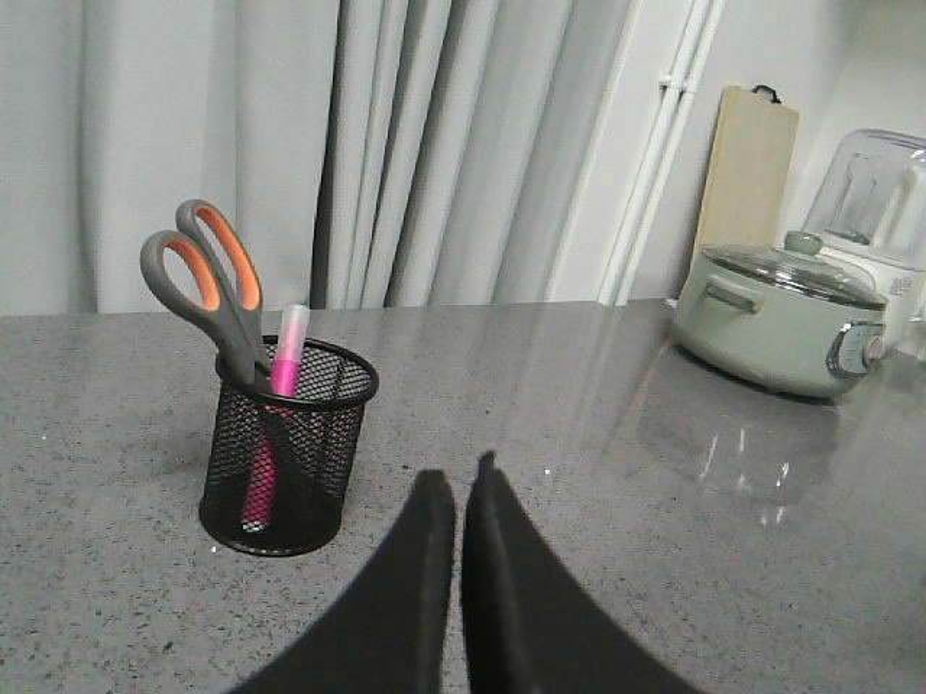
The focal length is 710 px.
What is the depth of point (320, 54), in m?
0.672
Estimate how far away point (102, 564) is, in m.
0.350
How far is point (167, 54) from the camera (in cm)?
56.9
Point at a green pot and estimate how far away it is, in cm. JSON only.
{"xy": [776, 317], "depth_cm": 83.5}
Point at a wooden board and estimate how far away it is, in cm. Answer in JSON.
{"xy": [754, 138], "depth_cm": 120.1}
